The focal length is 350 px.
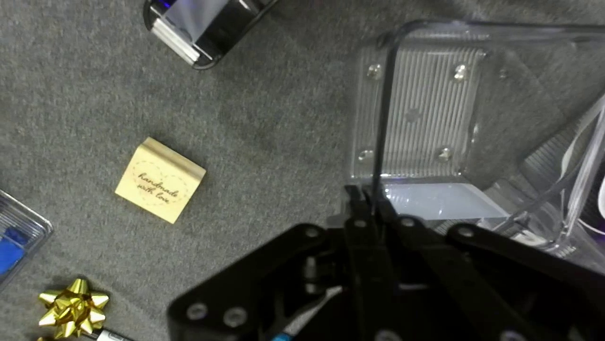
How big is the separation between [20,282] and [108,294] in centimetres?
9.3

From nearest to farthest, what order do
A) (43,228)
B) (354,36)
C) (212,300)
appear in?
1. (212,300)
2. (354,36)
3. (43,228)

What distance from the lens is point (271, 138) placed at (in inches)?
10.98

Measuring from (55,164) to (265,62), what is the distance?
0.205 meters

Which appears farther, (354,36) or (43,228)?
(43,228)

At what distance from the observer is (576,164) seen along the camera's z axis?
277 mm

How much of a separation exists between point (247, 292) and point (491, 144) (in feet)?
0.826

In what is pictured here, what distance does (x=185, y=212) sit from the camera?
1.042ft

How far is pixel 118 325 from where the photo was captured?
393mm

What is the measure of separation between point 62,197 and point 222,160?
15.6cm

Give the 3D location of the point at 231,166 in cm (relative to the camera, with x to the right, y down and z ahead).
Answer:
(-6.0, -0.5, 29.2)

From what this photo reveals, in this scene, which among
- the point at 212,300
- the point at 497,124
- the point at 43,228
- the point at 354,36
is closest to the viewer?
the point at 212,300

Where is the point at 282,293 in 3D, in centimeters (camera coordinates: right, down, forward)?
(-0.6, 3.7, 10.7)

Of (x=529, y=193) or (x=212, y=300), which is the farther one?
(x=529, y=193)

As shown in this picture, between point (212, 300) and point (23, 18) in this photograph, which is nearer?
point (212, 300)

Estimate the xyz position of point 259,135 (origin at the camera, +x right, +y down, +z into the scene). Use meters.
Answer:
(-0.035, -0.030, 0.278)

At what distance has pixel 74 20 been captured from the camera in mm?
242

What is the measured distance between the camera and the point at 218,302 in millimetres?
87

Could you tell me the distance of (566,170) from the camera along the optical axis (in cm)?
28.1

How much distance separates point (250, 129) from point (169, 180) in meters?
0.077

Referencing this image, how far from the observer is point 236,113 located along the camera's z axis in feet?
0.885

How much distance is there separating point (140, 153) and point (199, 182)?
5.0 cm

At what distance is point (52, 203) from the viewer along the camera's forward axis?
318 millimetres
